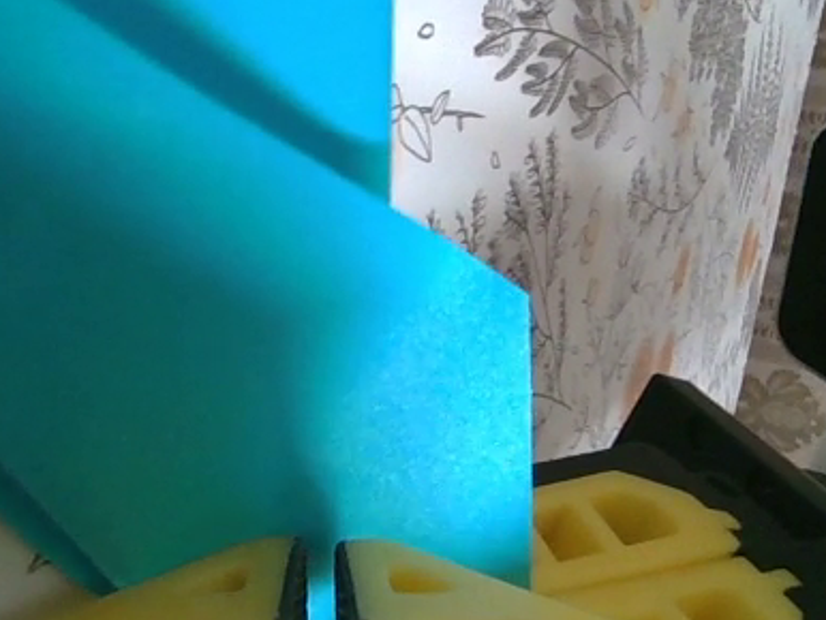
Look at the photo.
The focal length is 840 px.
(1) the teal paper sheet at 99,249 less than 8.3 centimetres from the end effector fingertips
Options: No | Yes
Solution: Yes
